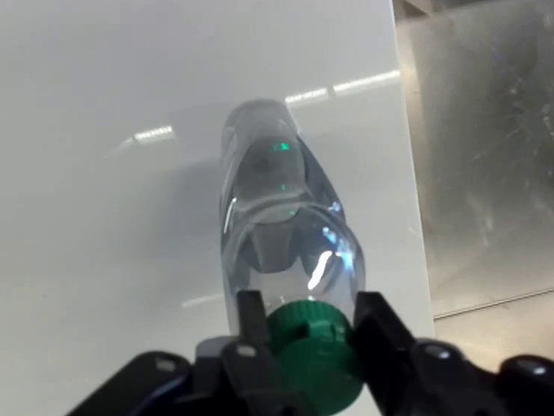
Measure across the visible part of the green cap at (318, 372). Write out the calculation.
Real span ≈ 3.4 cm
Edges: (302, 301), (328, 415)
Span in the image = √((328 − 302)² + (415 − 301)²) = 117 px
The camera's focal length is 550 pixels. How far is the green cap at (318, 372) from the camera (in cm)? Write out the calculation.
Distance from the camera = focal length × real span / span in the image = 550 × 3.4 / 117 = 16.0 cm
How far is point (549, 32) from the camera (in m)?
0.547
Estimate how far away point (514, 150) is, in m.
0.581
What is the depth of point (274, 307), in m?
0.173
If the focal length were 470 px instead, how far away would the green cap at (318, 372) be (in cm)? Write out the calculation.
Distance from the camera = focal length × real span / span in the image = 470 × 3.4 / 117 = 13.7 cm
